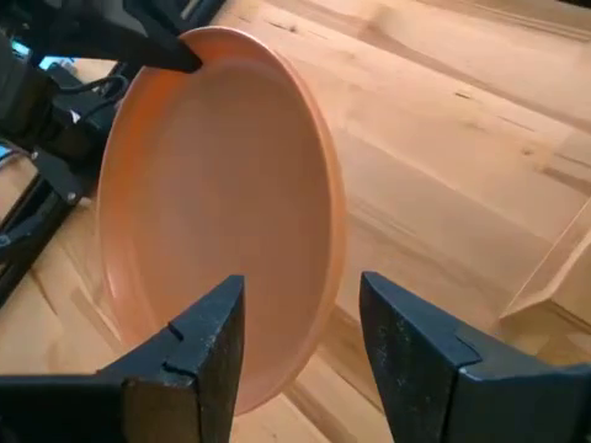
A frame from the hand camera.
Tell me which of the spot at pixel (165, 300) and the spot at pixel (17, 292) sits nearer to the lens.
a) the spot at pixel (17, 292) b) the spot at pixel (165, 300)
b) the spot at pixel (165, 300)
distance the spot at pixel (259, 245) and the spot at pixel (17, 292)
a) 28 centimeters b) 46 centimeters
b) 46 centimeters
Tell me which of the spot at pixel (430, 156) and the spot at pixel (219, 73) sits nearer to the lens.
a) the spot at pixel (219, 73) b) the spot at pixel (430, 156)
a) the spot at pixel (219, 73)
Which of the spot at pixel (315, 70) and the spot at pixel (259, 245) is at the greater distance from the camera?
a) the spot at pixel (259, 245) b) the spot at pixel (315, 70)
b) the spot at pixel (315, 70)
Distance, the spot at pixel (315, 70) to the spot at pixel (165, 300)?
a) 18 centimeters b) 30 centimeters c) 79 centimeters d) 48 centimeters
b) 30 centimeters
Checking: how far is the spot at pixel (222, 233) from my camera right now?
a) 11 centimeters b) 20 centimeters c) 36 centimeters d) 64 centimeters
b) 20 centimeters
